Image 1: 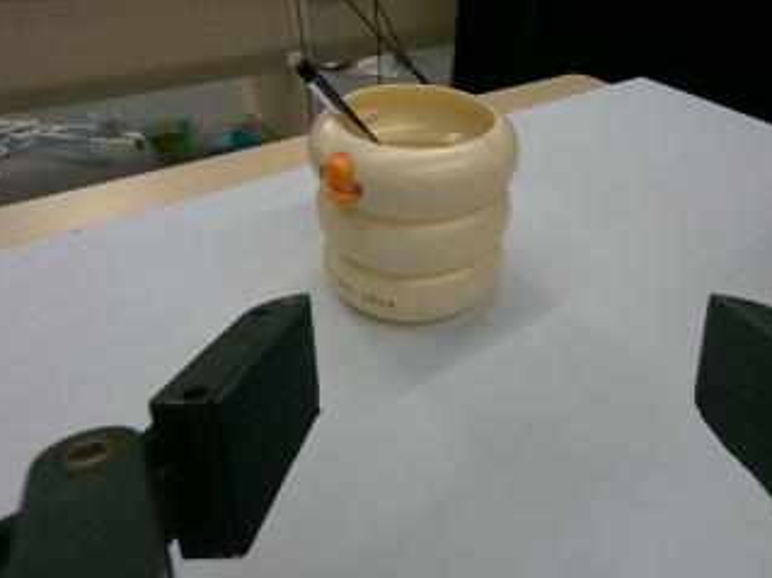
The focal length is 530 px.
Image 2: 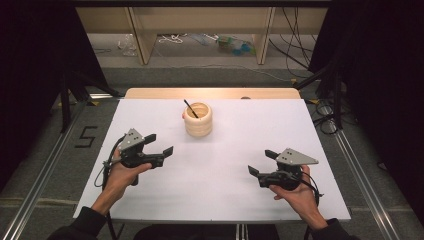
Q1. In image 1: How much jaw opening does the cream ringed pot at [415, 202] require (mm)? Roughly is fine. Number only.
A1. 94

